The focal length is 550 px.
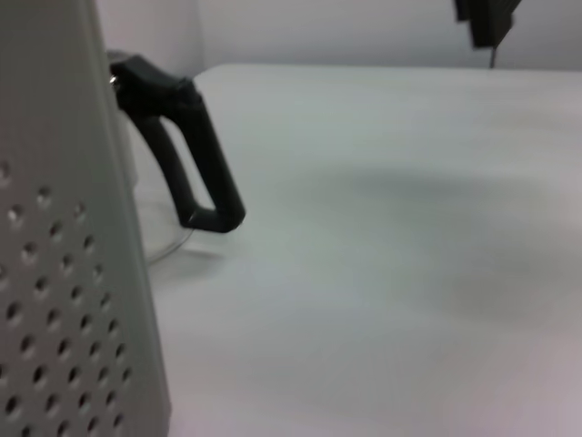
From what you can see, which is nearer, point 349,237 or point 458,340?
point 458,340

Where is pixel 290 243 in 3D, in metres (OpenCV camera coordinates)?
(0.003, 0.013, 0.354)

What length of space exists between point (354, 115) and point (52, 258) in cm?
45.7

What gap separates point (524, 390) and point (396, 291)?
8.5 centimetres

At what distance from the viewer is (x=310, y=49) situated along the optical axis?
762 millimetres

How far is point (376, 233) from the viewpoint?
359 mm

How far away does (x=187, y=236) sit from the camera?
36.9 cm

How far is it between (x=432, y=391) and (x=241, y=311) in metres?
0.107

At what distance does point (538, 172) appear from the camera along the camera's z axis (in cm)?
41.9

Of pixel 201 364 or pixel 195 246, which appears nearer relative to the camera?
pixel 201 364

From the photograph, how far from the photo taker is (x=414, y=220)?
36.9cm

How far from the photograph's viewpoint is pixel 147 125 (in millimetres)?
310

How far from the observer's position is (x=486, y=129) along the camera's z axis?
19.71 inches

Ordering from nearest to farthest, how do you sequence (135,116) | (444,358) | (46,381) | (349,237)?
(46,381), (444,358), (135,116), (349,237)

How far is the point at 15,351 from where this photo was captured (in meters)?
0.129

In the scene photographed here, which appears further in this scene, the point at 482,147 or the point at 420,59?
the point at 420,59

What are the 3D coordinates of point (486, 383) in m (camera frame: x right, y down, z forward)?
(0.087, 0.070, 0.243)

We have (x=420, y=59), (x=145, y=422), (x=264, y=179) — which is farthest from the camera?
(x=420, y=59)

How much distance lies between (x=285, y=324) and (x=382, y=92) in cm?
40.2

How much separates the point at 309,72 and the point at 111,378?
605 mm

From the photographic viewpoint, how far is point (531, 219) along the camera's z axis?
1.182 ft

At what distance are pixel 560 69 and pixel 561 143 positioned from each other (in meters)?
0.288

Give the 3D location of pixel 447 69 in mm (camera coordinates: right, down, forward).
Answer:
(198, -186, 679)
